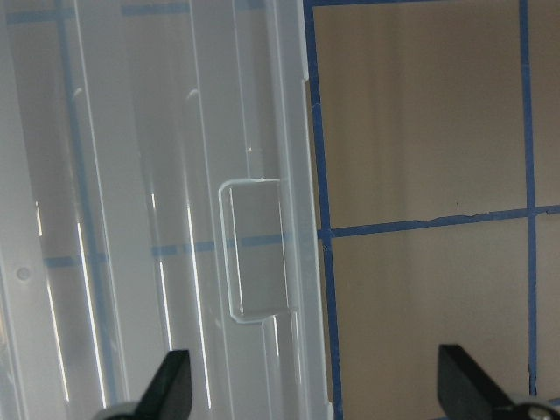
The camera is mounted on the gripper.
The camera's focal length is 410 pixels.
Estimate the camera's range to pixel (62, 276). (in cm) 41.5 cm.
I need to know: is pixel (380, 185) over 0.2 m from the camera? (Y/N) Y.
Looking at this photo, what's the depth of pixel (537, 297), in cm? 47.6 cm.
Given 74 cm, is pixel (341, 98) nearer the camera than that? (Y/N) Y.
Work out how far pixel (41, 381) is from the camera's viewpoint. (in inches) 16.7 in.
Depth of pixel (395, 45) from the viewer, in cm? 42.4 cm.
